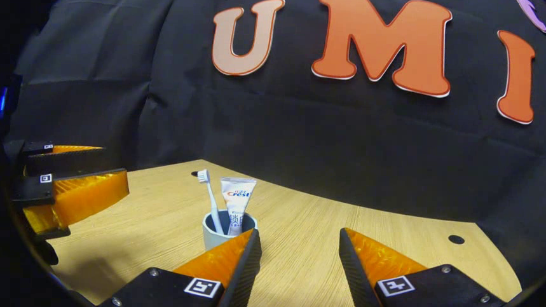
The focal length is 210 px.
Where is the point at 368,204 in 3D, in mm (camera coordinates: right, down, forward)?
(256, 162, 494)

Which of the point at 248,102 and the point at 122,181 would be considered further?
the point at 248,102

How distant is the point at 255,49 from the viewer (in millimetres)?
566

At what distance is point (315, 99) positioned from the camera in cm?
49.1

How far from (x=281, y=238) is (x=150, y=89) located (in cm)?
75.0

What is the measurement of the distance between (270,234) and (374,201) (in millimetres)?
297

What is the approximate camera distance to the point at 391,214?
46.0 cm

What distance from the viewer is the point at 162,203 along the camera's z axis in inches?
16.26

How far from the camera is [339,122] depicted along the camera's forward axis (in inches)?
18.58

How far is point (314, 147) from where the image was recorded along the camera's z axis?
1.739 feet

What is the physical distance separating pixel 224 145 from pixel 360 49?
22.14 inches

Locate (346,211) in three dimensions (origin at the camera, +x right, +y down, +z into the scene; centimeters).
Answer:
(18.3, 17.1, 47.6)

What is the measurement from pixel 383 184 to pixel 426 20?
0.485 metres

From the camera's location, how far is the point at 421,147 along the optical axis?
368 mm

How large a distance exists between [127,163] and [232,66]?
569mm

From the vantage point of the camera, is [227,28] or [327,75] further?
[227,28]

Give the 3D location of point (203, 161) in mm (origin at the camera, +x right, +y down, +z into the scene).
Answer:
(-280, 39, 785)

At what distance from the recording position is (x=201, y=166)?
73.2cm

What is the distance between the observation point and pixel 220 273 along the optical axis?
87 mm

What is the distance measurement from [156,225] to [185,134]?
1.649 ft

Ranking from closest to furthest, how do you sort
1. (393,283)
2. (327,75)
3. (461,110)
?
(393,283) < (461,110) < (327,75)

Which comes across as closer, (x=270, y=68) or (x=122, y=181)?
(x=122, y=181)

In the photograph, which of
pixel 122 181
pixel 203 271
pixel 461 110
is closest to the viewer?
pixel 203 271
